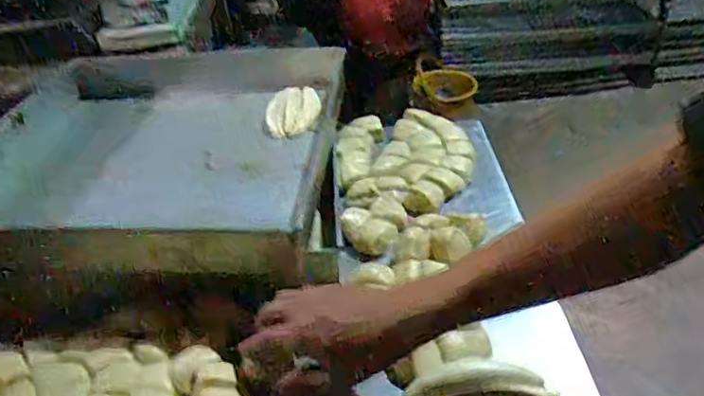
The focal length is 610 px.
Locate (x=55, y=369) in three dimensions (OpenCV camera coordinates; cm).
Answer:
(-28.2, 16.3, 56.7)

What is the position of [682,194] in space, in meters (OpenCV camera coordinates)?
(0.226, -0.003, 0.426)

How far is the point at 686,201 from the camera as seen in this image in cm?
42.7

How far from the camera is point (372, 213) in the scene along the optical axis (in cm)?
73.1

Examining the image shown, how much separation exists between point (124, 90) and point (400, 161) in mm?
428

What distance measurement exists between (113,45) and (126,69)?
2.39 inches

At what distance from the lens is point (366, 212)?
2.405 ft

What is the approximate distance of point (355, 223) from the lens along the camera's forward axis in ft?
2.34

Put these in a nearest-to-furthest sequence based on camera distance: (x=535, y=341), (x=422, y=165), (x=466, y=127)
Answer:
(x=535, y=341) → (x=422, y=165) → (x=466, y=127)

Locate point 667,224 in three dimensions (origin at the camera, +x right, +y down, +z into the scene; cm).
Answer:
(22.1, 1.8, 43.6)

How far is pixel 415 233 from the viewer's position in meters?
0.69

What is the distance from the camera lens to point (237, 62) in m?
0.89

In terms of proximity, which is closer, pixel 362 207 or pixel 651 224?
pixel 651 224

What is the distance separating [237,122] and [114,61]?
19.5cm

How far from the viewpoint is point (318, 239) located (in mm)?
668

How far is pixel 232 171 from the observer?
0.76 meters

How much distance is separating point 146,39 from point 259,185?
0.25 meters

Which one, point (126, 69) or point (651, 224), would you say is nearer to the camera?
point (651, 224)

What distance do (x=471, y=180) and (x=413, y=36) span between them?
0.732 feet

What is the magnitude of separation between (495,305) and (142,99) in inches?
25.73

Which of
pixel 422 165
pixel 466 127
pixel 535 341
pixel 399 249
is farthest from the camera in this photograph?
pixel 466 127

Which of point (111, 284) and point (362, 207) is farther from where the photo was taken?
point (362, 207)

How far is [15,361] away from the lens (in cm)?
58.2
